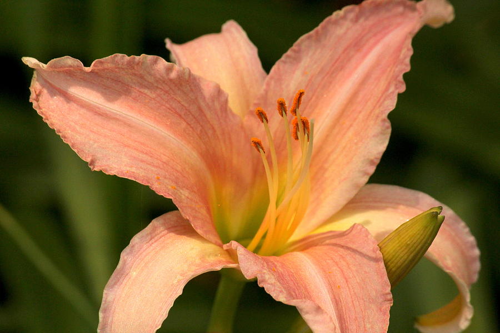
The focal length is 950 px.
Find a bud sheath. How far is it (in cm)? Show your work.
Position in the image: (409, 243)
Edge pixels: (387, 276), (439, 207)
Size in pixels = √((439 − 387)² + (276 − 207)²) = 86 px
Real size ≈ 2.4 cm
Depth = focal length × real size ÷ size in pixels = 950 × 2.4 ÷ 86 = 26.5 cm
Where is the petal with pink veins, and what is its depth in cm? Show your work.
Position in the image: (149, 129)
Edge pixels: (23, 59), (251, 184)
Size in pixels = √((251 − 23)² + (184 − 59)²) = 260 px
Real size ≈ 7.4 cm
Depth = focal length × real size ÷ size in pixels = 950 × 7.4 ÷ 260 = 27.0 cm
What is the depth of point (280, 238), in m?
0.293
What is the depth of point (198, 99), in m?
0.280
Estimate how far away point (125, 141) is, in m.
0.268
